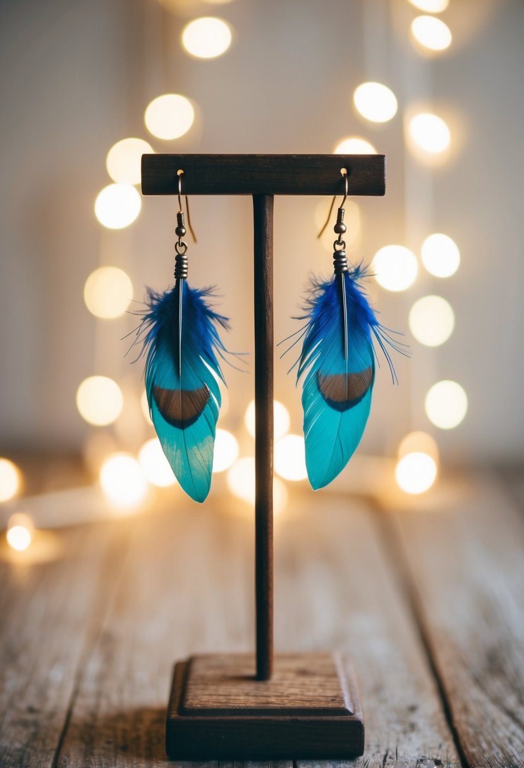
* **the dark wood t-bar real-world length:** 6cm.
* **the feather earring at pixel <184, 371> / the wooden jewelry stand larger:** The wooden jewelry stand.
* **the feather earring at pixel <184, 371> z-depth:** 28cm.
